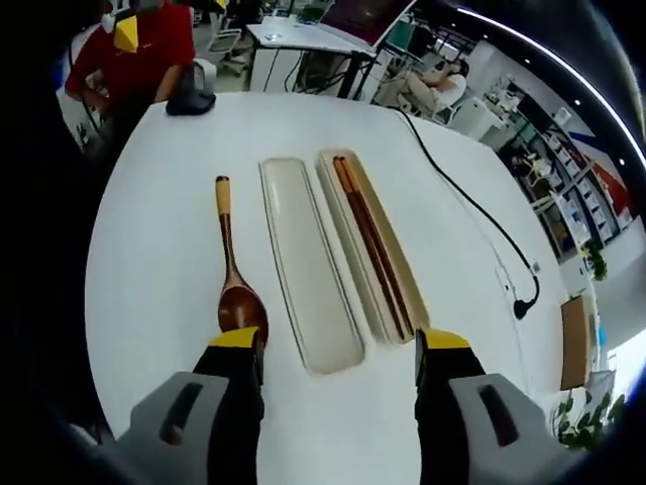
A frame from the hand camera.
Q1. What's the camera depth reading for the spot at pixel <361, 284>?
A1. approx. 8.2 inches

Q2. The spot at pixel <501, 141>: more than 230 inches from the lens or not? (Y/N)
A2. N

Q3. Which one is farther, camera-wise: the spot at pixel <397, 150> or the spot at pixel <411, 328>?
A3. the spot at pixel <397, 150>

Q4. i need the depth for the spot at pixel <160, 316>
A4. approx. 5.1 inches

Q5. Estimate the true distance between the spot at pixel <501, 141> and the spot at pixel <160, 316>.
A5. approx. 166.7 inches

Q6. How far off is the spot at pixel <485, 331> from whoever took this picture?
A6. approx. 8.8 inches

